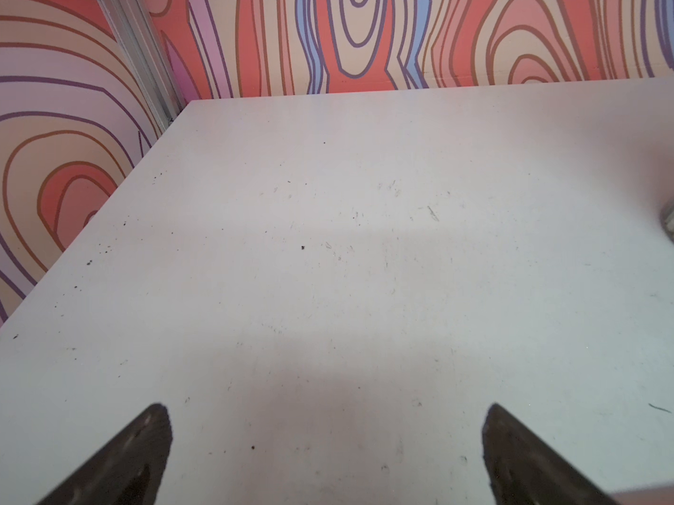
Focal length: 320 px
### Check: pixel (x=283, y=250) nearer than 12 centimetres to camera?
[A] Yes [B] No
B

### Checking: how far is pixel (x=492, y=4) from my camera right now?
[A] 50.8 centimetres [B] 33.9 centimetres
B

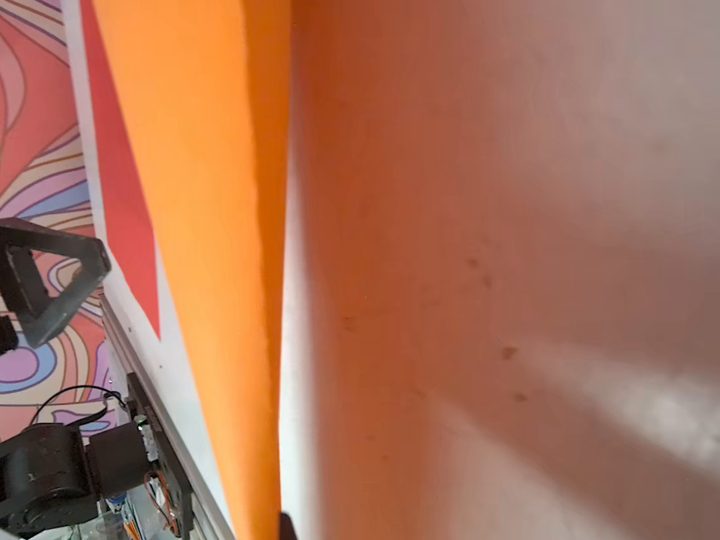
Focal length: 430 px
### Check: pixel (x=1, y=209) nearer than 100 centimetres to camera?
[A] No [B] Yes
B

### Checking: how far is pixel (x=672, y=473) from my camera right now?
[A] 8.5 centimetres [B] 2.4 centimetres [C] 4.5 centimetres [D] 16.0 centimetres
A

